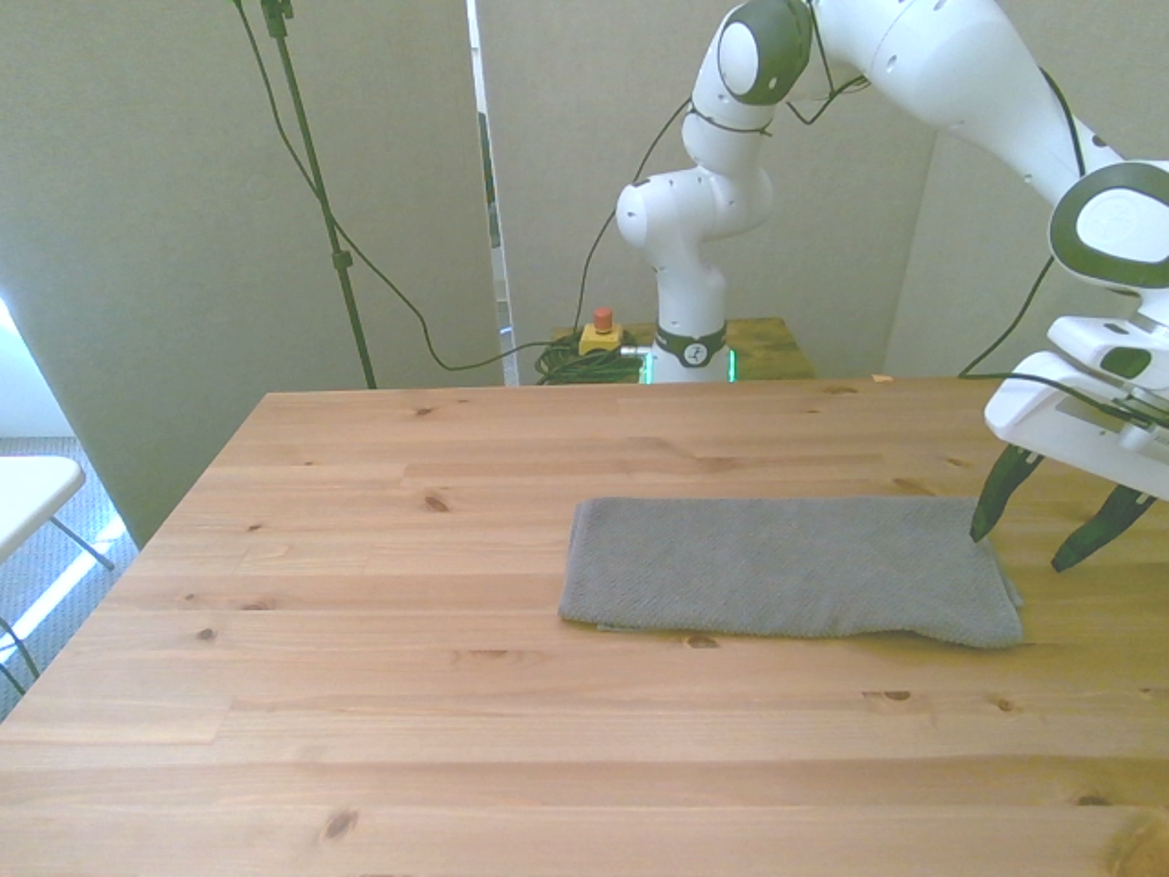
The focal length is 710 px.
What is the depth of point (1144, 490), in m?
0.599
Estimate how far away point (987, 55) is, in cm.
61.5
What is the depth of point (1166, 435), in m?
0.571
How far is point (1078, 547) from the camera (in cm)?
63.5
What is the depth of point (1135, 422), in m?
0.568
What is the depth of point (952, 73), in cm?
62.5
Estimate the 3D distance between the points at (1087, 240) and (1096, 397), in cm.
12.2
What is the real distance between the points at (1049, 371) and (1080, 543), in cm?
18.6
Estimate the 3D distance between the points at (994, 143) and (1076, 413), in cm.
28.7
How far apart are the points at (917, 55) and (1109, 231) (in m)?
0.228
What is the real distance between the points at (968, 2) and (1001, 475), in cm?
40.6
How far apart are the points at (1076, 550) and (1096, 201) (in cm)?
29.9
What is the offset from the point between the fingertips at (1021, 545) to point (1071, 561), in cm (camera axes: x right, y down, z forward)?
3.9, 1.3, -0.9
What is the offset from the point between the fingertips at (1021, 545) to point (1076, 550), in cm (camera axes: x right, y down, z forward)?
4.2, 0.3, -1.1
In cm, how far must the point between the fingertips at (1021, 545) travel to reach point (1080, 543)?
4.7
